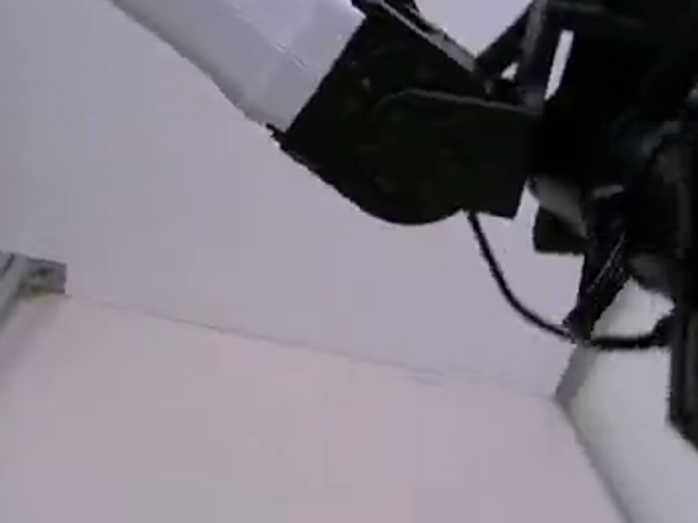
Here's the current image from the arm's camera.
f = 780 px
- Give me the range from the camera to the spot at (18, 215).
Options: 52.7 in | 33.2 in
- 33.2 in
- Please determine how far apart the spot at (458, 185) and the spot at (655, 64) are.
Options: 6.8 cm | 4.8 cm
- 6.8 cm
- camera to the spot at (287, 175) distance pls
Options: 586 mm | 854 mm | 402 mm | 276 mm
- 854 mm
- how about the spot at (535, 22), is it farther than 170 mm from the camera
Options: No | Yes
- Yes
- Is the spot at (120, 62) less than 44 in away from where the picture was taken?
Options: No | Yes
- Yes
